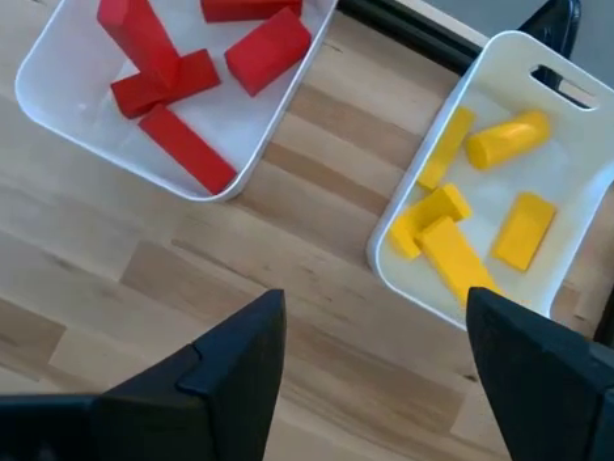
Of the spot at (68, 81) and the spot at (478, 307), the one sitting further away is the spot at (68, 81).
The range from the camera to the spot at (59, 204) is thirty-three centimetres.
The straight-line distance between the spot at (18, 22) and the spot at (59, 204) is fourteen centimetres.
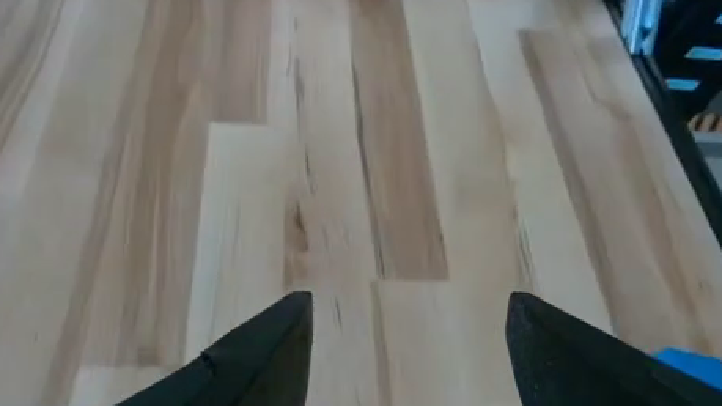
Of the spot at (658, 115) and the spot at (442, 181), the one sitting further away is the spot at (658, 115).
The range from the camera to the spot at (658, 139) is thirty-six centimetres.
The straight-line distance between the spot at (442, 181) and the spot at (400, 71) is nine centimetres.
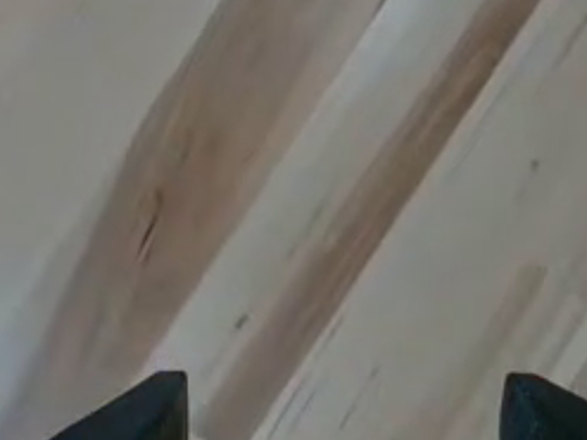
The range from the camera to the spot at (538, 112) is twenty-seven centimetres.
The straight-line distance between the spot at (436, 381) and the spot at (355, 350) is three centimetres.
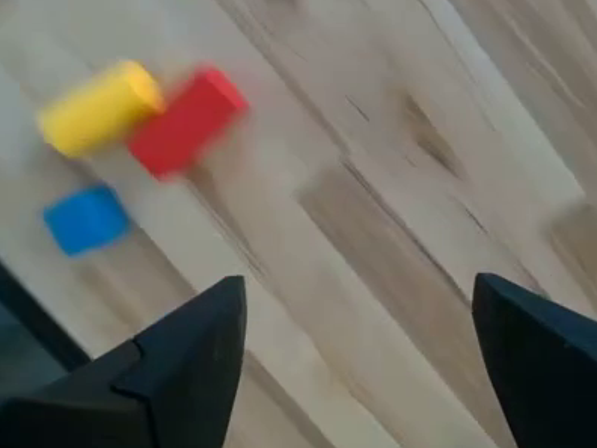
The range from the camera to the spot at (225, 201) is thirty centimetres.
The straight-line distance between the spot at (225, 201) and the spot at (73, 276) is twelve centimetres.
